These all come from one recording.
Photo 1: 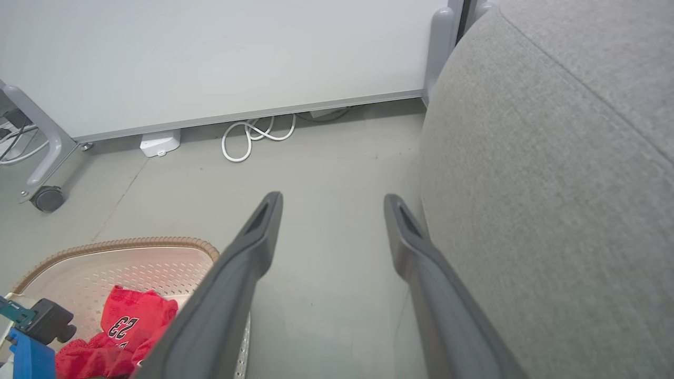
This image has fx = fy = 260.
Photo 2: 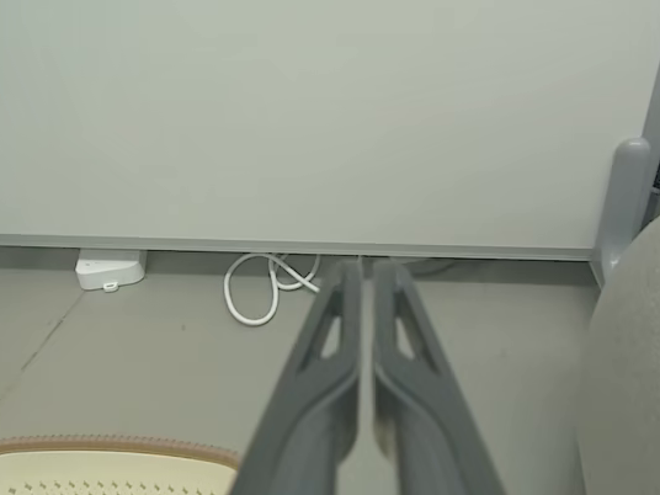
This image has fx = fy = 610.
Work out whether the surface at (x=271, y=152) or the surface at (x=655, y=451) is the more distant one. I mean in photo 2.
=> surface at (x=271, y=152)
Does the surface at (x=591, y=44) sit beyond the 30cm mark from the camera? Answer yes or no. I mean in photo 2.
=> Yes
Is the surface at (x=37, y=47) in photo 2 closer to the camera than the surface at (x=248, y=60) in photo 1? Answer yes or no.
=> No
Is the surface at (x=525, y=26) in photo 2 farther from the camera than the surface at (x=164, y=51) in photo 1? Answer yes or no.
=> Yes
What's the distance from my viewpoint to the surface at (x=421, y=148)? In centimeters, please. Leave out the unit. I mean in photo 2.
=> 71.5
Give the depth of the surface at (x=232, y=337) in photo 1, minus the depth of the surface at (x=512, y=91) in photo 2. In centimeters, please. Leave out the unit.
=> -59.6
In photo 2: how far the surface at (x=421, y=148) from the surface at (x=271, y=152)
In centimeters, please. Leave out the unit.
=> 18.5
